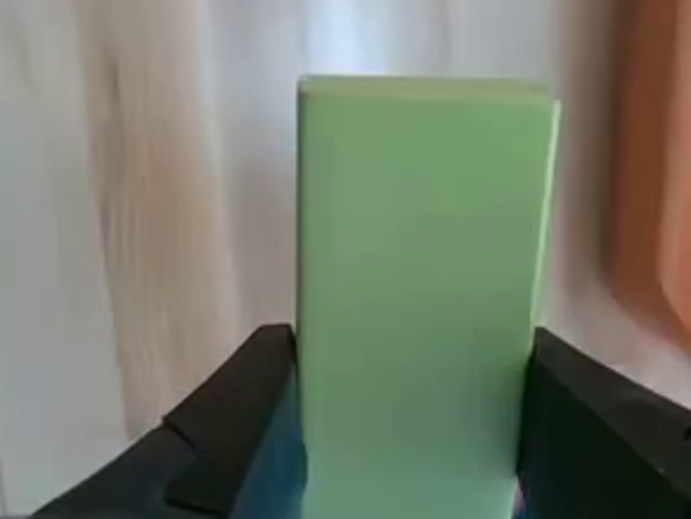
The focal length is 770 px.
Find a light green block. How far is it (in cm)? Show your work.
Position in the image: (415, 299)
Edges: (296, 309), (535, 309)
Size in pixels = 535 − 296 = 239 px
Physical size ≈ 2.9 cm
Depth = focal length × physical size / size in pixels = 770 × 2.9 / 239 = 9.3 cm
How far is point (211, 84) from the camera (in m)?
0.269
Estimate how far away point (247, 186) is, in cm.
27.6
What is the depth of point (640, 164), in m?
0.291
